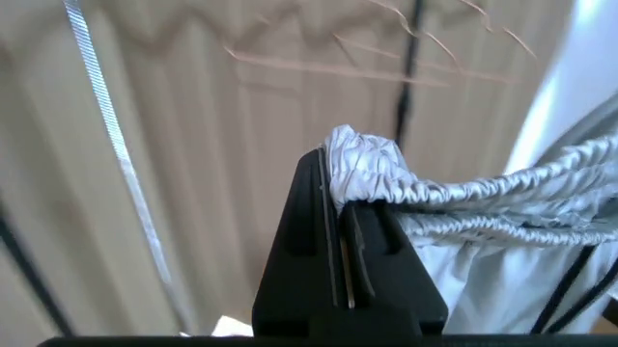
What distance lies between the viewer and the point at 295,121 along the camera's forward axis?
0.78 m

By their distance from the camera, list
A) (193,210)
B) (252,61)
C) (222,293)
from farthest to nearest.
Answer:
(222,293) > (193,210) > (252,61)

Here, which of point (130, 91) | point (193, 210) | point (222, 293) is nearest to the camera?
point (130, 91)

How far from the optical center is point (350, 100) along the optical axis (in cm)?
86.2

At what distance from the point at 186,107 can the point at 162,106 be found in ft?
0.17

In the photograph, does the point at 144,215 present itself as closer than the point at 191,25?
No

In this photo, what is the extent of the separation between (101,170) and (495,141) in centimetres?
127.4

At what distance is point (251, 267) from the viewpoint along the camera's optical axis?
3.200 ft

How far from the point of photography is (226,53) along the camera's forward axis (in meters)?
0.65

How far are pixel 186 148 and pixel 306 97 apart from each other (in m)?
0.31

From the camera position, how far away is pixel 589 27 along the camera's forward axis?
1011 mm

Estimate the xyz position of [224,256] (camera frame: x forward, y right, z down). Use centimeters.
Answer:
(91.8, -23.0, 24.6)

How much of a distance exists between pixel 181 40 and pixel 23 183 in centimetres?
41.7

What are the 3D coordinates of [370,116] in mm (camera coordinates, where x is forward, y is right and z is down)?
(909, 189, -161)

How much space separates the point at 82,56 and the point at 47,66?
6.9cm

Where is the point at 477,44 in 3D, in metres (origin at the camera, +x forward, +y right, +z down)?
(0.929, 0.511, -0.376)

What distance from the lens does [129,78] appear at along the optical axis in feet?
1.89

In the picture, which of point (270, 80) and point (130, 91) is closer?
point (130, 91)

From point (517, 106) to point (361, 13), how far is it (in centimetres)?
76.8

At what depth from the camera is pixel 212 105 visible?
678 millimetres

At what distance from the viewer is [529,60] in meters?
1.05

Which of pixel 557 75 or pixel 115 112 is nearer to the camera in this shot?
pixel 115 112

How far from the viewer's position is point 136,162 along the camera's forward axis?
662 mm
